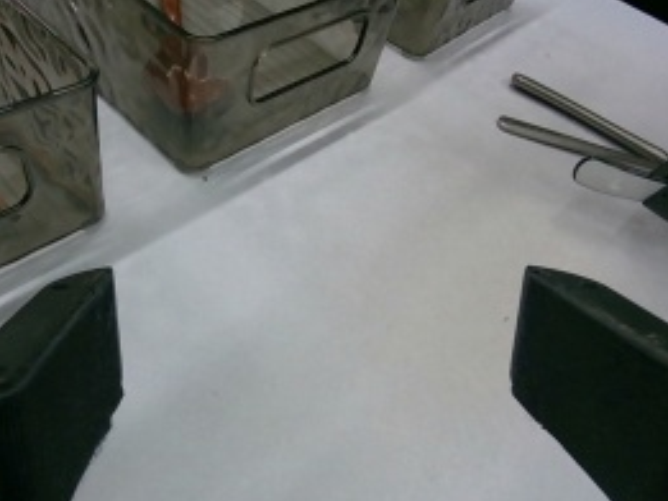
Depth comparison of pixel column 444, row 238 and pixel column 592, row 387: the farther is pixel column 444, row 238.
The camera sees pixel column 218, row 405 at a depth of 207 millimeters.
Pixel column 257, row 157 appears at a camera distance of 297 millimeters.
